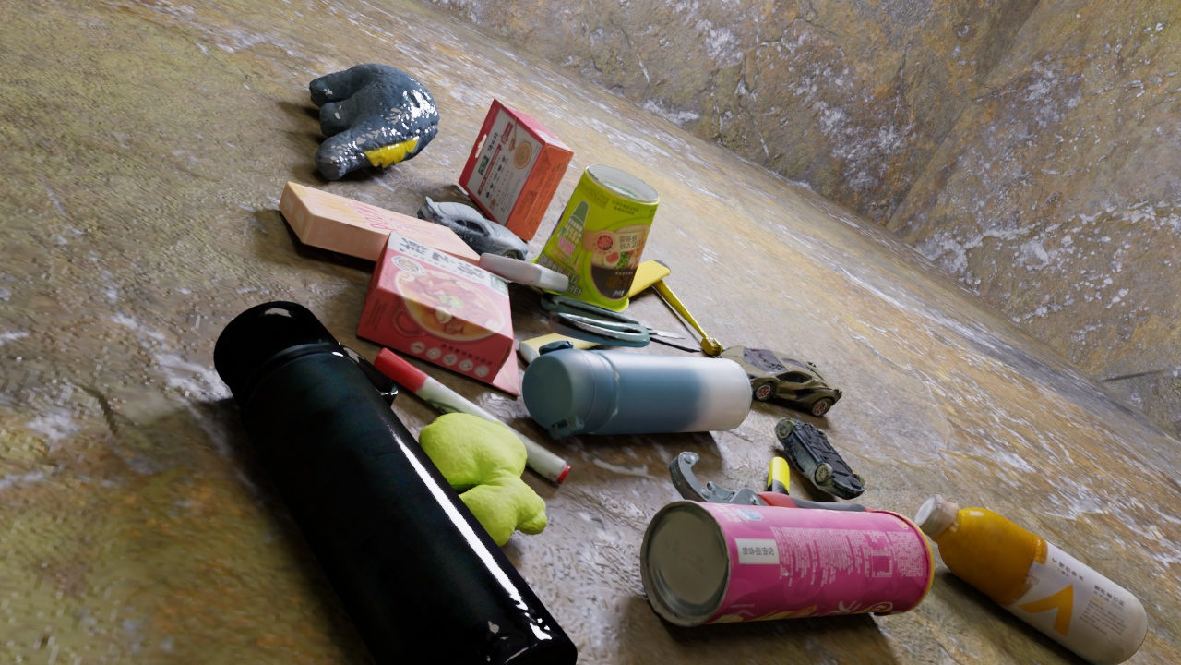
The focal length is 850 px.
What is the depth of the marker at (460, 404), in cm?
54.9
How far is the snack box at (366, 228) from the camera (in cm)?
71.4
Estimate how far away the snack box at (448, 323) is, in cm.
64.0
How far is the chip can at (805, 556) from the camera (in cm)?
53.6
